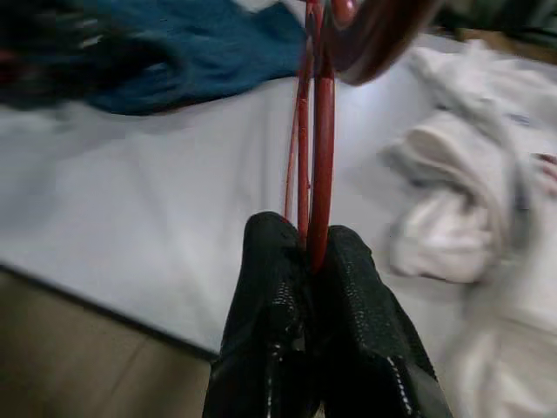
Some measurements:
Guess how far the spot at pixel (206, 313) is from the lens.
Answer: Roughly 17.9 cm
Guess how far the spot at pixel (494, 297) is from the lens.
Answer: Roughly 18.0 cm
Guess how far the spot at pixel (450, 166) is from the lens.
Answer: Roughly 24.5 cm
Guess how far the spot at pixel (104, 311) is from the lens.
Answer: Roughly 17.3 cm
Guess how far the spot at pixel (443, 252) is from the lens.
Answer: Roughly 21.0 cm
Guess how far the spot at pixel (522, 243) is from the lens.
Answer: Roughly 19.1 cm
